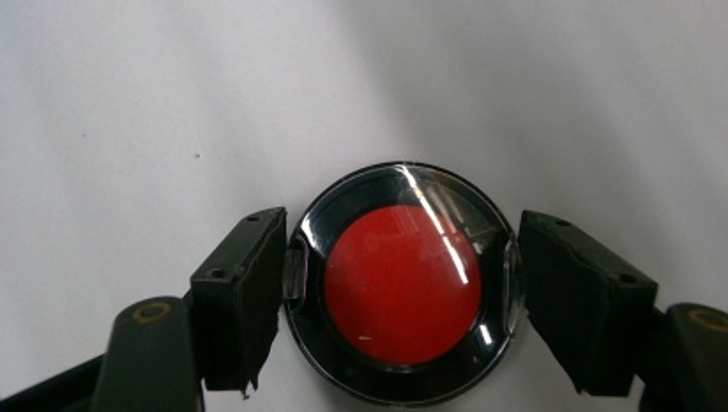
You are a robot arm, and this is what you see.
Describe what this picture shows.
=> Two black gripper fingers sit on either side of a round black object with a red centre and a clear, shiny top, on a pale surface.
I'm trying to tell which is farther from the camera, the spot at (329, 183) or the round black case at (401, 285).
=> the spot at (329, 183)
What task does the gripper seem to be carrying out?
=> Grasping a round object
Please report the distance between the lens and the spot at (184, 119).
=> ~0.114 meters
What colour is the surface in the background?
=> Light grey or white
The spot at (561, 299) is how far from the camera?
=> ~0.074 meters
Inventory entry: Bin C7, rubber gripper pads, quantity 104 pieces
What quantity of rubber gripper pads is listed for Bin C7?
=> The listed quantity is 104 pieces.
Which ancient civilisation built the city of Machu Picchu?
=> The Inca
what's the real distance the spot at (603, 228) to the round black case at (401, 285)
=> ~0.066 meters
